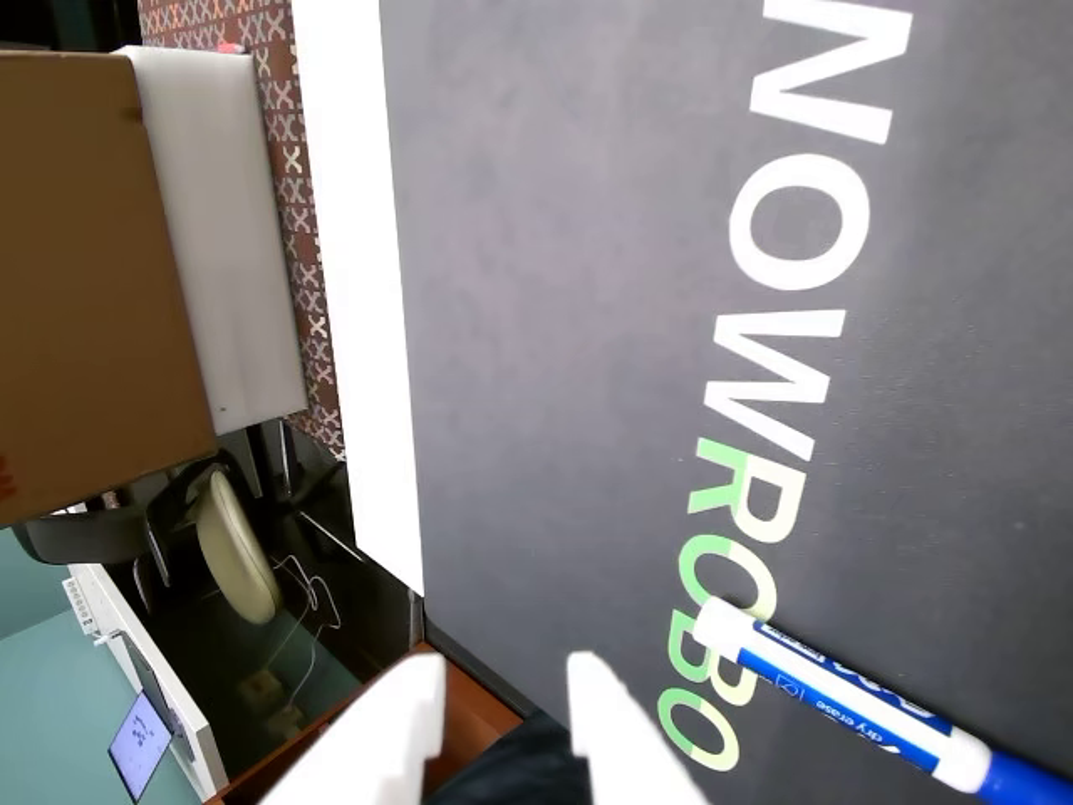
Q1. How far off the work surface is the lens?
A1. 0.191 m

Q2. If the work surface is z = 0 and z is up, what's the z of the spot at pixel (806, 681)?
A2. 0.016 m

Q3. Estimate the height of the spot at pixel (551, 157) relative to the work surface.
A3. 0.000 m

